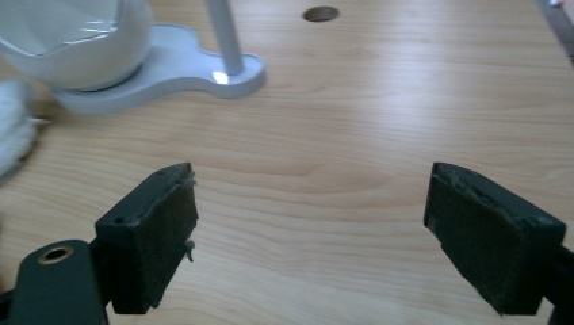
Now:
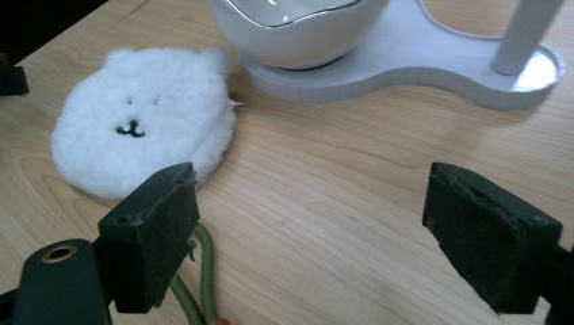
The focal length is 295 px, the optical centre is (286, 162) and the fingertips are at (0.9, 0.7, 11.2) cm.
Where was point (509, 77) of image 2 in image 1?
[234, 76]
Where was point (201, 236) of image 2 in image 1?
out of view
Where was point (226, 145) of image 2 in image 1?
[22, 151]
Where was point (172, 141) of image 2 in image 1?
out of view
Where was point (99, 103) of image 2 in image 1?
out of view
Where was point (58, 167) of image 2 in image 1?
out of view
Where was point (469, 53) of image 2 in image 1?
[212, 65]
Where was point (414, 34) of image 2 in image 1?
[185, 57]
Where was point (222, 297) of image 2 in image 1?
out of view
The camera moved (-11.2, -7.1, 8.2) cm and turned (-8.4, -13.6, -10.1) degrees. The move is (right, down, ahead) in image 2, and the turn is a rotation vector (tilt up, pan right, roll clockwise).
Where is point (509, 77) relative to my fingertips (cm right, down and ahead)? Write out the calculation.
Match in image 1: (234, 76)
Lens distortion: small
With the camera's turn undone = (234, 76) rotated by (8.4, 13.6, 10.1) degrees = (324, 25)
Parallax in x = 324 - 509 = -185 px
Pixels from centre = 324 - 286 = 38 px
Depth = (focal length · move right - pixels from centre · move ahead) / parallax = (295 · (-11.2) - 38 · 8.2) / (-185) = (-3304 - 311.6) / (-185) = -3615.6 / (-185) = 19.5 cm
Right of the camera ≈ 14.9 cm
Down from the camera ≈ -5.6 cm
From the fingertips = (right, down, depth) - fingertips = (14.9, -5.6, 19.5) - (0.9, 0.7, 11.2) = (14.0, -6.3, 8.3) cm
If I closed now, would that point be between the fingertips? no
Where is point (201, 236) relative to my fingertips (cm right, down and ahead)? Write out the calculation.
Match in image 1: out of view, so can't triangulate
Depth ≈ 17.6 cm
Right of the camera = (x - centre x) · depth / focal length = (201 - 286) · 17.6 / 295 = -5.1 cm
Down from the camera = (y - centre y) · depth / focal length = (236 - 162) · 17.6 / 295 = 4.4 cm
From the fingertips = (right, down, depth) - fingertips = (-5.1, 4.4, 17.6) - (0.9, 0.7, 11.2) = (-6.0, 3.7, 6.4) cm
If I closed now, would that point be between the fingertips? no
